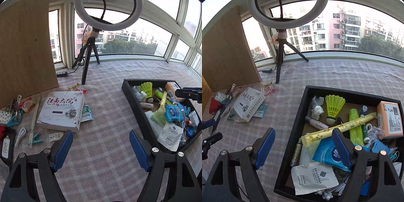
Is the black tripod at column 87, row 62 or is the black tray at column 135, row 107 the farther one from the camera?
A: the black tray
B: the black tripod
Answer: B
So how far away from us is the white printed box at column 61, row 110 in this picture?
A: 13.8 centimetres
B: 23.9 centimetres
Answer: B
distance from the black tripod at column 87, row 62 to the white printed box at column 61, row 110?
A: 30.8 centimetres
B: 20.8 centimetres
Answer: B
